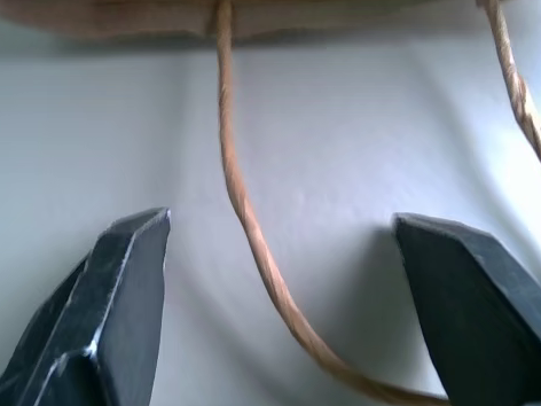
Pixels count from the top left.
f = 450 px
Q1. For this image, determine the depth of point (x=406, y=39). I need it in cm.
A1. 13.1 cm.

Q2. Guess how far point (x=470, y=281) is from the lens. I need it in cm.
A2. 7.4 cm.

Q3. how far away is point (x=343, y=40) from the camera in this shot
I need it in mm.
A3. 131 mm.

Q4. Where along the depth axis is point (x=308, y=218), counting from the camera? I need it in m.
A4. 0.113 m.

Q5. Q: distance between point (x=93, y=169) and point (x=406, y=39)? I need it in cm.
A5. 9.6 cm.

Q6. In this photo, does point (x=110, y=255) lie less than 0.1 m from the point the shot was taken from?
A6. Yes.

